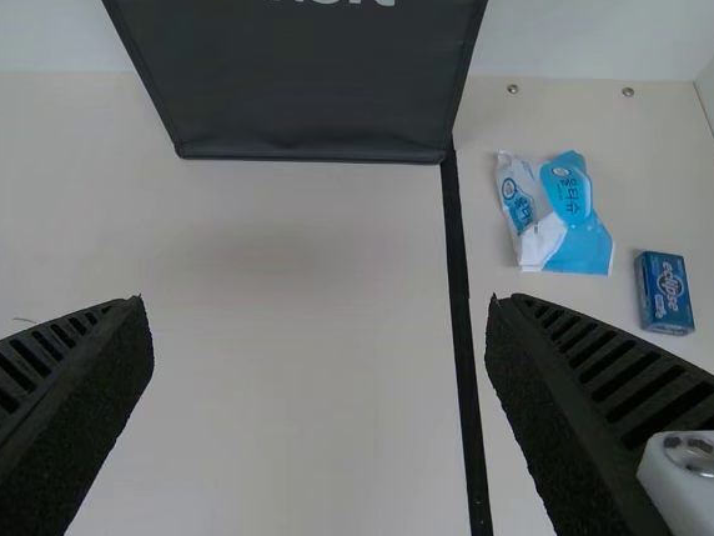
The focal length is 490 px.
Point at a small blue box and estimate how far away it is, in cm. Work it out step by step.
Location: (665, 291)
Edge pixels: (659, 252), (669, 334)
Size in pixels = sqrt((669 - 659)^2 + (334 - 252)^2) = 83 px
True size ≈ 8.1 cm
Depth = focal length * true size / size in pixels = 490 * 8.1 / 83 = 47.8 cm
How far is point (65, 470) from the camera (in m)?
0.077
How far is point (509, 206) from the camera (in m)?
0.499
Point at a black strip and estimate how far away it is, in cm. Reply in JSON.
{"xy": [461, 327], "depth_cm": 45.7}
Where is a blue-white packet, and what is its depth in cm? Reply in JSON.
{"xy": [557, 216], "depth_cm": 44.0}
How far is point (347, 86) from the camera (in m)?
0.445
